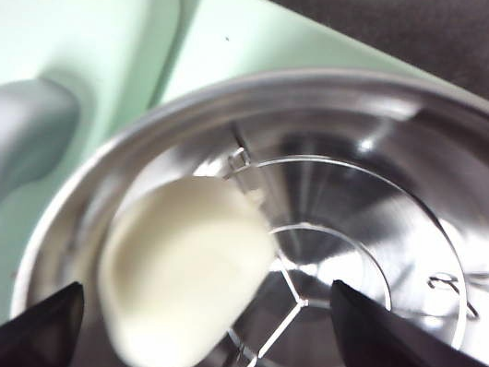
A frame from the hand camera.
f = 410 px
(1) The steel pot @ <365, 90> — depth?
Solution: The camera is 11.8 cm from the steel pot @ <365, 90>.
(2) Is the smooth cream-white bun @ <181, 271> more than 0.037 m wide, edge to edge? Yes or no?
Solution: yes
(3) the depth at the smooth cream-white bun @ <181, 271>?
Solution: 12.4 cm from the camera.
